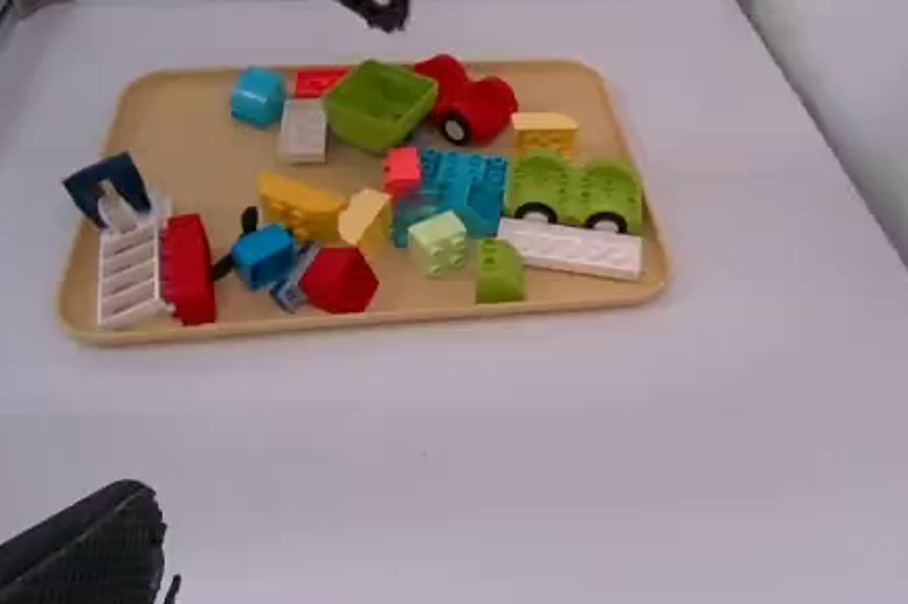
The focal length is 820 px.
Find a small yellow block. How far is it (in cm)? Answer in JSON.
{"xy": [365, 223], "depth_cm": 51.2}
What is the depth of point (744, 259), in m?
0.57
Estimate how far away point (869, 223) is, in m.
0.61
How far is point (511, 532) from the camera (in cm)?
41.6
